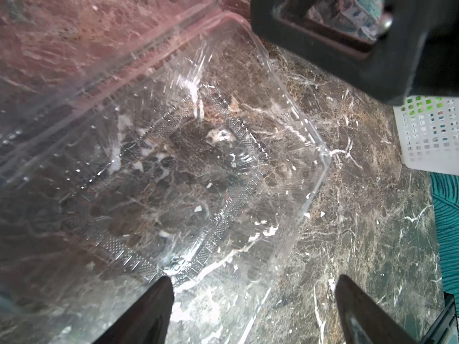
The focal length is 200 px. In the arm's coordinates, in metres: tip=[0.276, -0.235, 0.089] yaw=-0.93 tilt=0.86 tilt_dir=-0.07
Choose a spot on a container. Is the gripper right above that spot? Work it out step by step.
Container: at (155, 171)
Where the gripper would land: (194, 255)
Error right in the image ≈ -0.031 m
Error up in the image ≈ 0.058 m
Image right, in the arm's axes = (cos(yaw), sin(yaw)) = (cos(-0.93), sin(-0.93)) = (0.598, -0.802)
Image up, in the arm's axes = (-sin(yaw), cos(yaw)) = (0.802, 0.598)
Move = error right · image right + error up · image up = -0.031 · (0.598, -0.802) + 0.058 · (0.802, 0.598) = (0.028, 0.060) m
Target = tip + move = (0.276, -0.235) + (0.028, 0.060) = (0.304, -0.175) m
Length of the move = √(0.028² + 0.060²) = 0.066 m
Lined up (within 0.02 m)? 0.066 ≥ 0.02, so no
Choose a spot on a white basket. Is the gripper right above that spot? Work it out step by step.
White basket: at (446, 142)
Where the gripper would land: (194, 255)
Error right in the image ≈ 0.394 m
Error up in the image ≈ 0.128 m
Image right, in the arm's axes = (cos(yaw), sin(yaw)) = (cos(-0.93), sin(-0.93)) = (0.598, -0.802)
Image up, in the arm's axes = (-sin(yaw), cos(yaw)) = (0.802, 0.598)
Move = error right · image right + error up · image up = 0.394 · (0.598, -0.802) + 0.128 · (0.802, 0.598) = (0.338, -0.239) m
Target = tip + move = (0.276, -0.235) + (0.338, -0.239) = (0.614, -0.474) m
Length of the move = √(0.338² + (-0.239)²) = 0.414 m
Lined up (within 0.02 m)? 0.414 ≥ 0.02, so no
